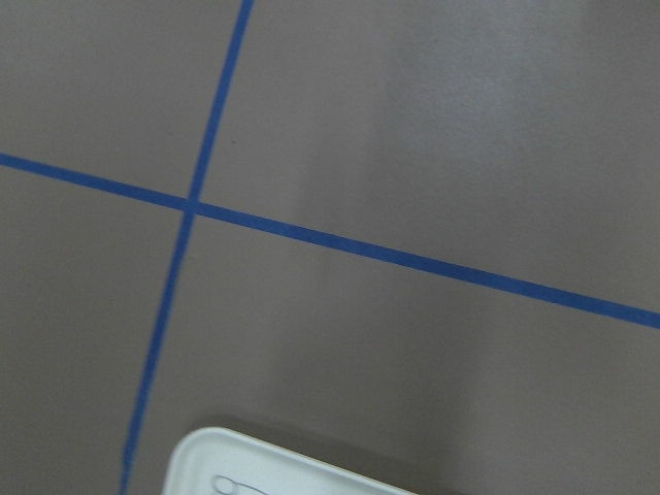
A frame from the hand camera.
[request] From the camera, how far is the point at 642,187? Give it in millimeters.
[reply] 325
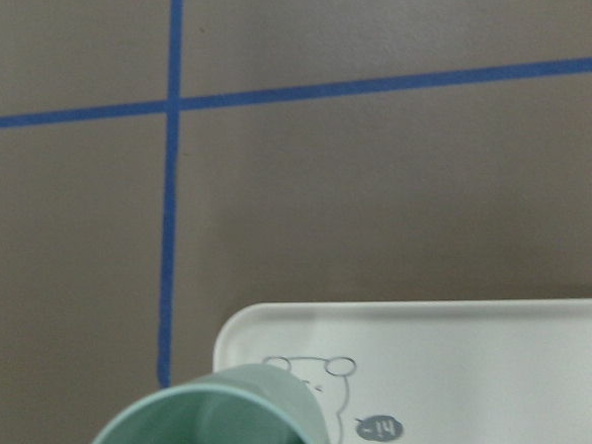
[request] From the camera, how far is the point at 327,210? Give it in millimeters.
[reply] 317
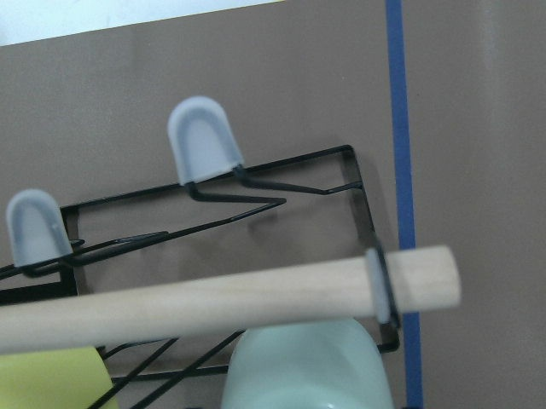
[request] From the camera, how far is the point at 455,152? Give it in millimeters.
[reply] 255
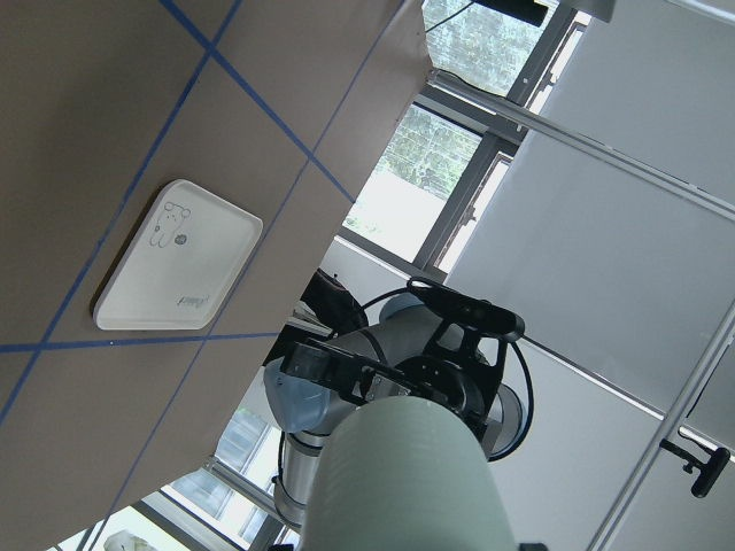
[request] From the camera, how far is the point at 657,202? Give it in millimeters.
[reply] 1473
